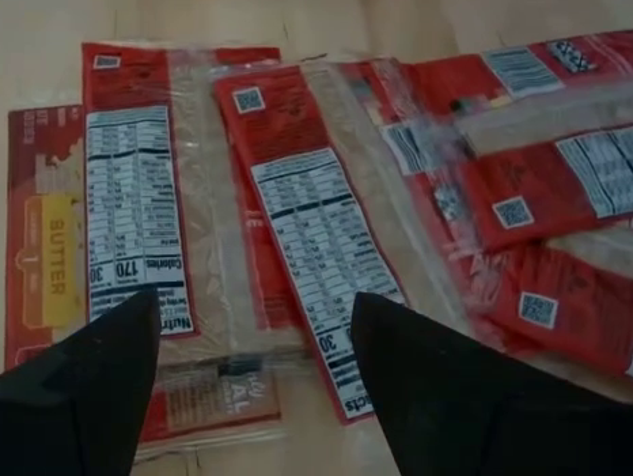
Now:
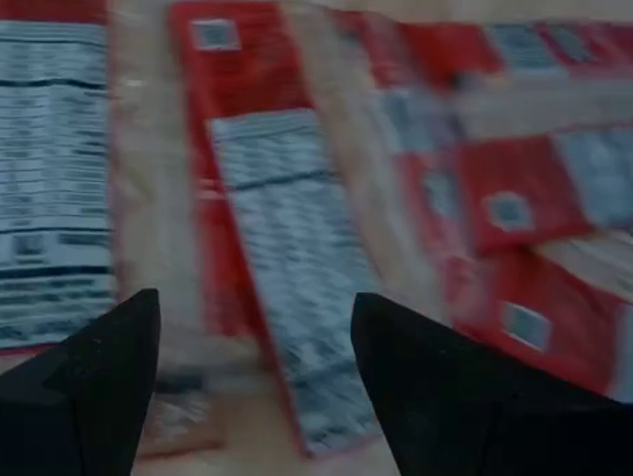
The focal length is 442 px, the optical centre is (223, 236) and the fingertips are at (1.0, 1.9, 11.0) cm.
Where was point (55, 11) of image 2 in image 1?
[130, 100]
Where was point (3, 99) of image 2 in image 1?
[101, 169]
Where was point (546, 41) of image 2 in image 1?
[545, 59]
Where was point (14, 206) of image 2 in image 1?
[113, 243]
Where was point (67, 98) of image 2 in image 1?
[144, 162]
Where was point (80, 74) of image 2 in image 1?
[152, 143]
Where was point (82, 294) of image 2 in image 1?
[165, 302]
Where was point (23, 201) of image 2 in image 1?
[120, 239]
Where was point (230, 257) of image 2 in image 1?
[275, 268]
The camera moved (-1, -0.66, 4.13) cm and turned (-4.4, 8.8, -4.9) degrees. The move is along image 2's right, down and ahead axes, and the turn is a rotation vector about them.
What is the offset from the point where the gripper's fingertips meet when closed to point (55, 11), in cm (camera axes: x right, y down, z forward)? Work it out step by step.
Match in image 1: (130, 100)
Lens distortion: small
With the camera's turn undone = (130, 100) rotated by (4.4, -8.8, 4.9) degrees = (67, 44)
Disparity in y = 44 − 11 = 33 px
Pixels from centre = 44 − 236 = -192 px
Depth = (focal length × move down − pixels from centre × move ahead) / disparity = (442 × (-0.66) − (-192) × 4.13) / 33 = (-291.72 − (-792.96)) / 33 = 501.24 / 33 = 15.2 cm
Right of the camera = (x − centre x) × depth / focal length = (55 − 223) × 15.2 / 442 = -5.8 cm
Down from the camera = (y − centre y) × depth / focal length = (11 − 236) × 15.2 / 442 = -7.7 cm
From the fingertips = (right, down, depth) − fingertips = (-5.8, -7.7, 15.2) − (1.0, 1.9, 11.0) = (-6.8, -9.6, 4.2) cm
Between the fingers? no
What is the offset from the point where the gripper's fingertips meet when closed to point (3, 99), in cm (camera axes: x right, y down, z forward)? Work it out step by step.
Match in image 1: (101, 169)
Lens distortion: small
With the camera's turn undone = (101, 169) rotated by (4.4, -8.8, 4.9) degrees = (30, 115)
Disparity in x = 30 − 3 = 27 px
Pixels from centre = 30 − 223 = -193 px
Depth = (focal length × move right − pixels from centre × move ahead) / disparity = (442 × (-1) − (-193) × 4.13) / 27 = (-442 − (-797.09)) / 27 = 355.09 / 27 = 13.2 cm
Right of the camera = (x − centre x) × depth / focal length = (3 − 223) × 13.2 / 442 = -6.6 cm
Down from the camera = (y − centre y) × depth / focal length = (99 − 236) × 13.2 / 442 = -4.1 cm
From the fingertips = (right, down, depth) − fingertips = (-6.6, -4.1, 13.2) − (1.0, 1.9, 11.0) = (-7.6, -6.0, 2.2) cm
Between the fingers? no
